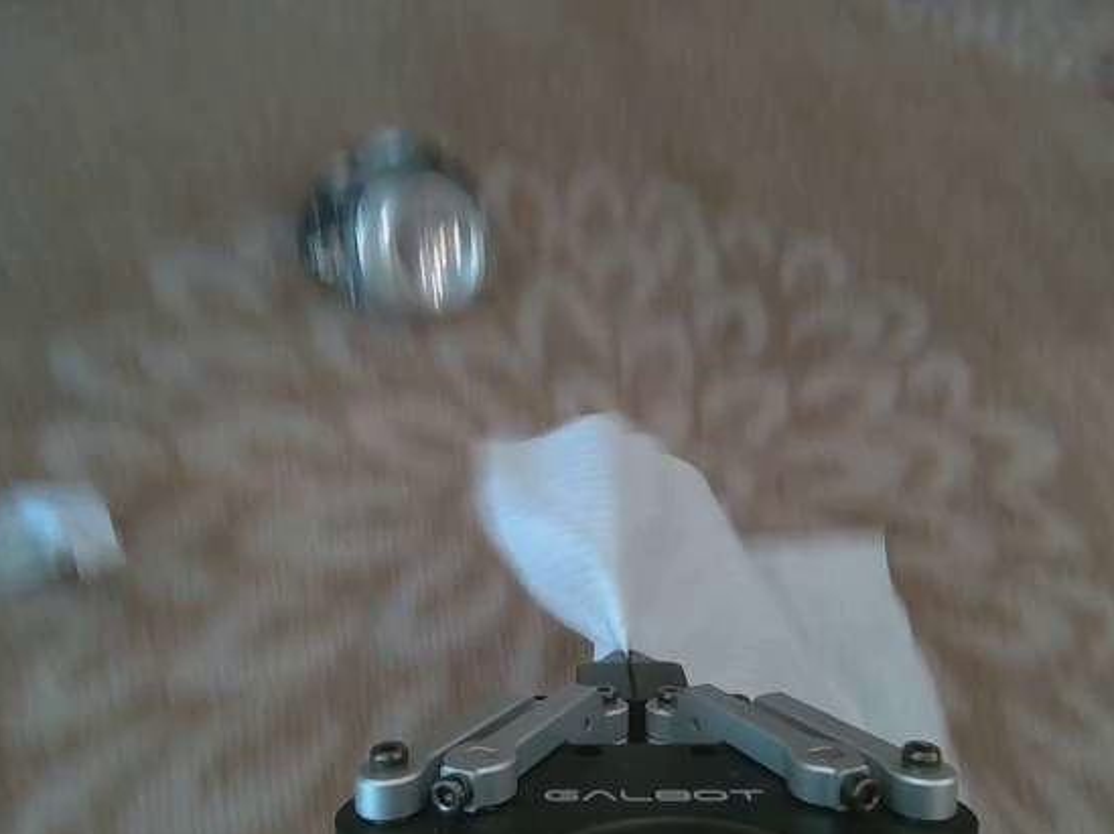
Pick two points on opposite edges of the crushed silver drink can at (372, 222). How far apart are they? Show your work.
True size ≈ 8.4 cm
Edges: (303, 222), (483, 222)
Apparent size = 483 − 303 = 180 px
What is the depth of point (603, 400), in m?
0.363
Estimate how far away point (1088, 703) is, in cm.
32.3
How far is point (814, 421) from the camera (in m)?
0.383
